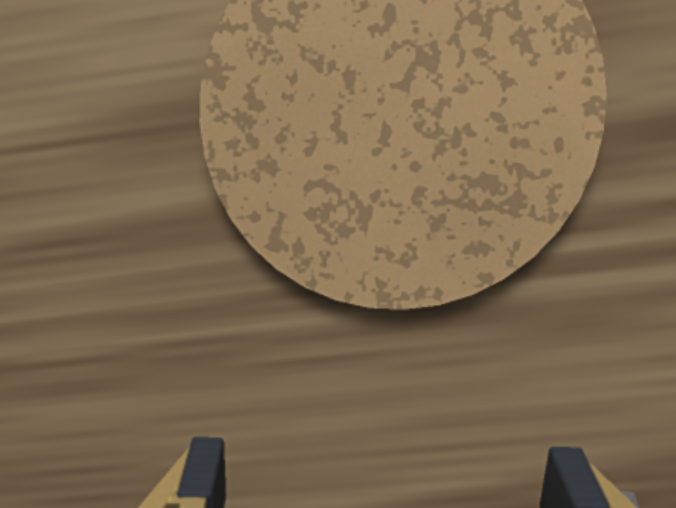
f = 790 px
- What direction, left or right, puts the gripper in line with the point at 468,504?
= right
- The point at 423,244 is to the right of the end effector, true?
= yes
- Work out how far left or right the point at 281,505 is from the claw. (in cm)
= left 2.0
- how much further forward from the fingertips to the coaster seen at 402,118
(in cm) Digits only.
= 8.2
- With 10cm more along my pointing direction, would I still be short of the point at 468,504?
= no
